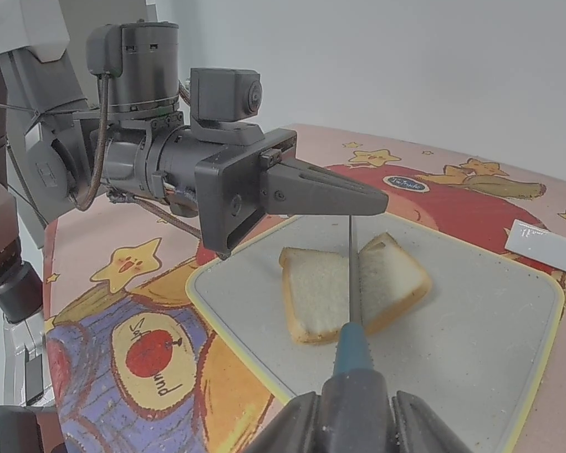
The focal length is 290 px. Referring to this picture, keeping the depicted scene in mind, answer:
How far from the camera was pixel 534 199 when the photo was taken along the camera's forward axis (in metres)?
0.267

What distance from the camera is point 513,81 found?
0.311m

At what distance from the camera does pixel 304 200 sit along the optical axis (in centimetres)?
16.9

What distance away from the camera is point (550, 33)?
0.786 ft

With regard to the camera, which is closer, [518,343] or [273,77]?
[518,343]

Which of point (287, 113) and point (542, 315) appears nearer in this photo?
point (542, 315)

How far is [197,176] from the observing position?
0.141m

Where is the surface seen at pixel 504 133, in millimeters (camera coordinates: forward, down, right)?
(351, -155, 332)

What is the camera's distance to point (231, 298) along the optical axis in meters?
0.223

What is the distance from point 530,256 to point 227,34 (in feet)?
3.158

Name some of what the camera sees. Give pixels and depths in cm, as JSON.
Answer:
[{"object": "bread", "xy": [315, 296], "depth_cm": 17.8}]

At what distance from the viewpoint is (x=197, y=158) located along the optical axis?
0.174 metres

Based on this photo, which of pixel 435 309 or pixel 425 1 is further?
pixel 425 1

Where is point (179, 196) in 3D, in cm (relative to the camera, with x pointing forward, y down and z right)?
(18.4, -1.9, -6.6)

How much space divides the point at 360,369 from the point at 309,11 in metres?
0.705

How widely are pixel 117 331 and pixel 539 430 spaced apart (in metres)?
0.294

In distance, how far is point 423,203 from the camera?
299 millimetres

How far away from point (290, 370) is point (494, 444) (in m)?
0.118
